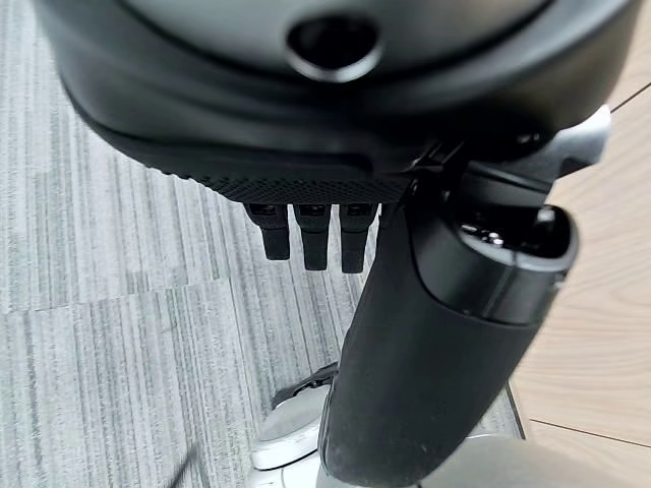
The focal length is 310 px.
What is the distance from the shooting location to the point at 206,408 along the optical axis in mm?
517

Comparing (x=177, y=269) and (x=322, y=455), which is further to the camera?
(x=177, y=269)

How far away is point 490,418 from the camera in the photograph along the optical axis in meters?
0.63

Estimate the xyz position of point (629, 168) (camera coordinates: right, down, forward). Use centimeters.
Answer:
(35.7, -10.6, 38.2)

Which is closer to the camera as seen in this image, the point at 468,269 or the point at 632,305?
the point at 468,269

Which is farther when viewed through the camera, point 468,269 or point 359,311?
point 359,311

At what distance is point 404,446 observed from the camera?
3.35 inches

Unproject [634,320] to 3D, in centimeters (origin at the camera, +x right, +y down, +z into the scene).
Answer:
(38.5, 8.9, 40.4)

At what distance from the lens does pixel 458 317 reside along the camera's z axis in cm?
6.3

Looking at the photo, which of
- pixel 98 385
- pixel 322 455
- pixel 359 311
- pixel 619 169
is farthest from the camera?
pixel 98 385

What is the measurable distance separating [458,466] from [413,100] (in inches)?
8.19

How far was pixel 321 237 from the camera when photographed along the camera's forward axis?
0.545ft

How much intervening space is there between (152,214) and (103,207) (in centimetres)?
8.1

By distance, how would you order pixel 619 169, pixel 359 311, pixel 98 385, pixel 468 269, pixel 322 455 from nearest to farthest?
pixel 468 269 → pixel 359 311 → pixel 322 455 → pixel 619 169 → pixel 98 385

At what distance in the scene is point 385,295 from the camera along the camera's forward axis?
73 mm

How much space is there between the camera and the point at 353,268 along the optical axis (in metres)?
0.19

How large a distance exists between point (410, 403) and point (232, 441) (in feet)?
1.82

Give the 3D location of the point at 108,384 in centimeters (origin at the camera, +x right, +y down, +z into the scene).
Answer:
(-37.6, 21.2, 49.4)

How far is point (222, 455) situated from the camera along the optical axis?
1.663 ft

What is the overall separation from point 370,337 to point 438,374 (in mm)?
18

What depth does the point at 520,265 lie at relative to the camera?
5.6 centimetres

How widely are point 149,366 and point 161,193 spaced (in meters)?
0.31

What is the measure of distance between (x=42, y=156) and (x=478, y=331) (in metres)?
0.78
